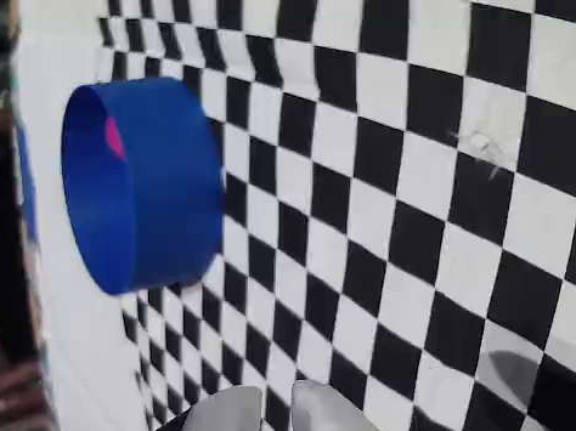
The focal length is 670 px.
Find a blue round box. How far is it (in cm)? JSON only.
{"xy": [145, 209], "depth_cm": 25.9}
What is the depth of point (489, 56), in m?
0.14
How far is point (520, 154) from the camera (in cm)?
14.2
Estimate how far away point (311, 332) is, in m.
0.24
